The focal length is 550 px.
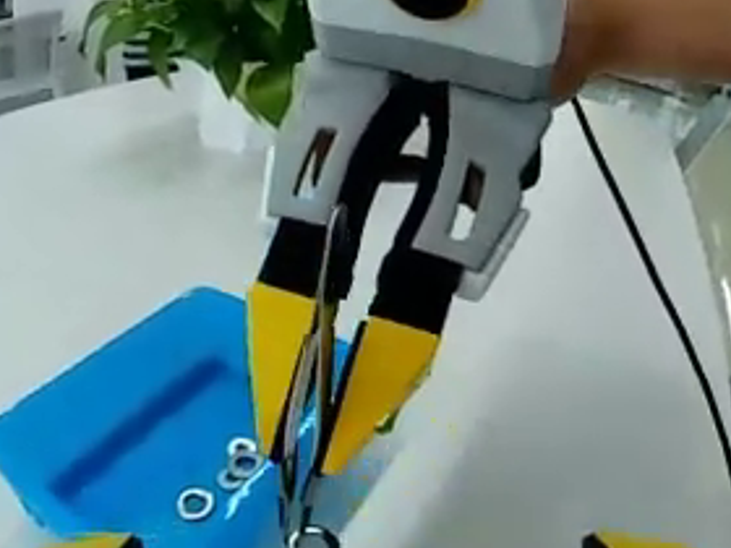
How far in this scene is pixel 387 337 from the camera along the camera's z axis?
14.9 cm

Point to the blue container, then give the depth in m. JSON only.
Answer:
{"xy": [126, 424], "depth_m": 0.278}

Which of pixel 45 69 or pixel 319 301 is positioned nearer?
pixel 319 301

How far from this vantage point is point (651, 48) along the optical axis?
0.225 meters

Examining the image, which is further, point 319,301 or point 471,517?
point 471,517

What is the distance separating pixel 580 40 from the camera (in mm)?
210

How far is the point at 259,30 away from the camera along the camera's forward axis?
57.8 cm

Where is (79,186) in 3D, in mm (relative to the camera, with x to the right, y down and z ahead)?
(-335, -105, 582)

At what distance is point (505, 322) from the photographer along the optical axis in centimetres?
42.5

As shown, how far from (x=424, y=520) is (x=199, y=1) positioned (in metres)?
0.584

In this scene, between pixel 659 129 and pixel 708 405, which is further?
pixel 659 129

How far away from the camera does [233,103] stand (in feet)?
2.241

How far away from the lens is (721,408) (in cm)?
34.8

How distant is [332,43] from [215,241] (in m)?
0.350

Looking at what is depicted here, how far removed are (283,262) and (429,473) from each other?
17.6cm

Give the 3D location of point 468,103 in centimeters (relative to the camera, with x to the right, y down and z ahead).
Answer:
(3.3, -5.5, 17.0)

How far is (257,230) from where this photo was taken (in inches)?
20.40

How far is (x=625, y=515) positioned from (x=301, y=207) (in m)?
0.244
